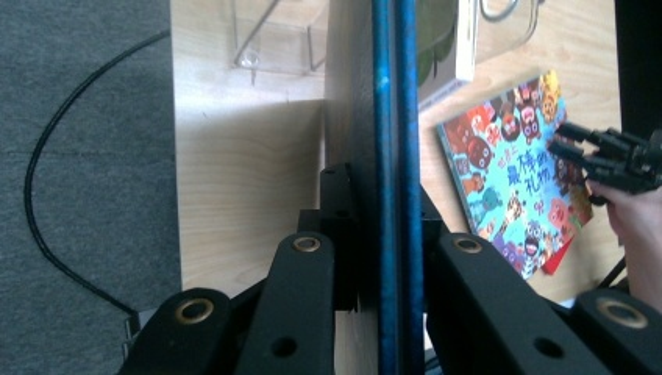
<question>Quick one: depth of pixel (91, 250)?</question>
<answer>80.6 cm</answer>
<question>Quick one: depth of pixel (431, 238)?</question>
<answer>8.1 cm</answer>
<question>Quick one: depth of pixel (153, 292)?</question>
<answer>86.6 cm</answer>
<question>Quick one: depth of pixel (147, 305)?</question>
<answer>86.0 cm</answer>
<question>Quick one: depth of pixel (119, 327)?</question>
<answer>83.1 cm</answer>
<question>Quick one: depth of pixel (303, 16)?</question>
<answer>35.6 cm</answer>
